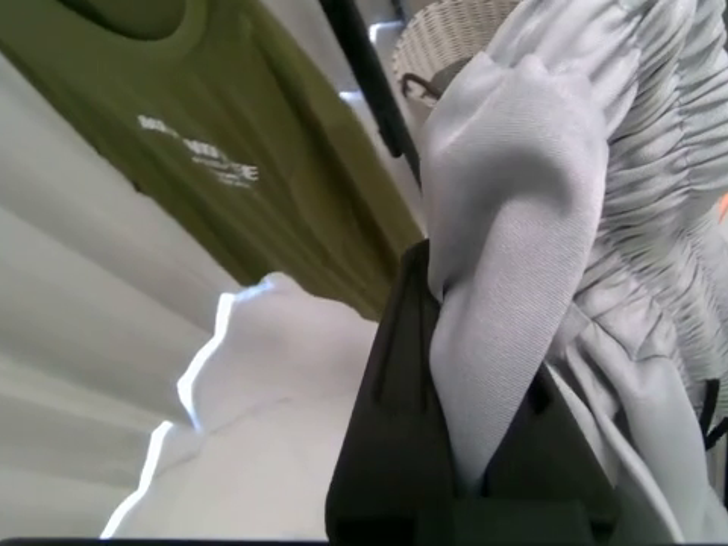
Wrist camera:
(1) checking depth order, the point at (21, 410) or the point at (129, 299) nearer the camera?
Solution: the point at (21, 410)
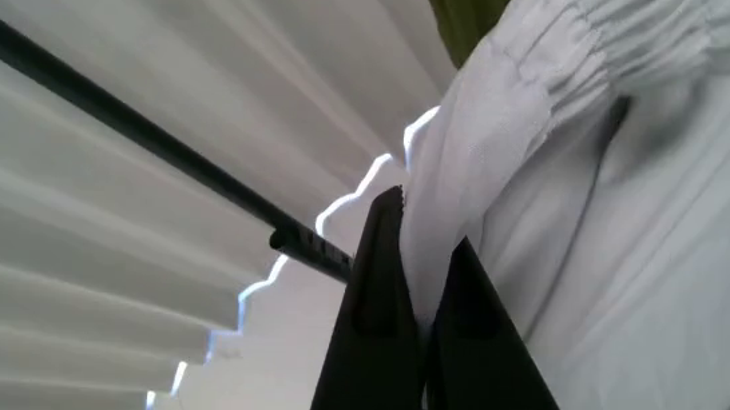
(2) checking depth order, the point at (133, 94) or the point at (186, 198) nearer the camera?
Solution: the point at (133, 94)
